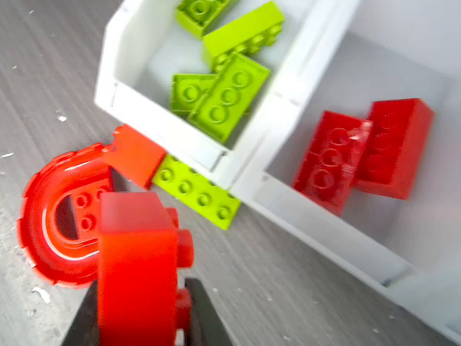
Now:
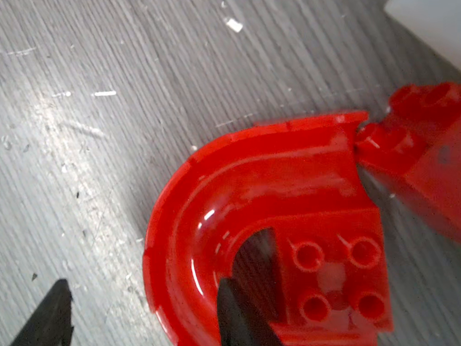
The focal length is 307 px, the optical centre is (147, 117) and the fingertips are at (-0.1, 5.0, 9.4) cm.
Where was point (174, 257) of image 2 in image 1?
[33, 220]
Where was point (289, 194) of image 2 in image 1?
[79, 179]
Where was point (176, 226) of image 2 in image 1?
[33, 205]
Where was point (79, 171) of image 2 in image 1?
out of view
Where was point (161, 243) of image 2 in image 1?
[26, 215]
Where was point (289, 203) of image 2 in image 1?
[78, 183]
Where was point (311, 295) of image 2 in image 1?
[83, 218]
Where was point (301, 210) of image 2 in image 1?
[82, 185]
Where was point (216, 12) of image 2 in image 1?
[54, 114]
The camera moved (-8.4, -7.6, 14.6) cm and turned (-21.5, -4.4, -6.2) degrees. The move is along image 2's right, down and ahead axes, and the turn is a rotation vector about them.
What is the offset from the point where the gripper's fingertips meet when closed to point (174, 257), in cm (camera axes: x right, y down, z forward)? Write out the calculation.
Match in image 1: (33, 220)
Lens distortion: small
Without the rotation = (33, 220) rotated by (21.5, 4.4, 6.2) degrees = (60, 90)
Parallax in y = 90 - 257 = -167 px
Pixels from centre = 90 - 117 = -27 px
Depth = (focal length * move down - pixels from centre * move ahead) / parallax = (307 * (-7.6) - (-27) * 14.6) / (-167) = (-2333.2 - (-394.2)) / (-167) = -1939 / (-167) = 11.6 cm
Right of the camera: about 1.0 cm
Down from the camera: about 5.0 cm
From the fingertips = (right, down, depth) - fingertips = (1.0, 5.0, 11.6) - (-0.1, 5.0, 9.4) = (1.1, 0.0, 2.2) cm
Between the fingers? no
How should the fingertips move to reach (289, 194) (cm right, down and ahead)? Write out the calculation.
Match in image 1: (79, 179)
Lens distortion: small
Without the rotation = (79, 179) rotated by (21.5, 4.4, 6.2) degrees = (104, 56)
Parallax in x = 104 - 289 = -185 px
Pixels from centre = 104 - 147 = -43 px
Depth = (focal length * move right - pixels from centre * move ahead) / parallax = (307 * (-8.4) - (-43) * 14.6) / (-185) = (-2578.8 - (-627.8)) / (-185) = -1951 / (-185) = 10.5 cm
Right of the camera = (x - centre x) * depth / focal length = (289 - 147) * 10.5 / 307 = 4.9 cm
Down from the camera = (y - centre y) * depth / focal length = (194 - 117) * 10.5 / 307 = 2.6 cm
From the fingertips = (right, down, depth) - fingertips = (4.9, 2.6, 10.5) - (-0.1, 5.0, 9.4) = (5.0, -2.4, 1.1) cm
Between the fingers? no
